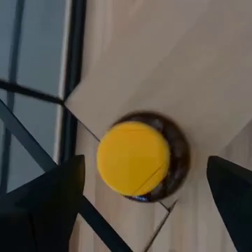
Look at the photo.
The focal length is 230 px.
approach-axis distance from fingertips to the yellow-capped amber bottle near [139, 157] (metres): 0.03
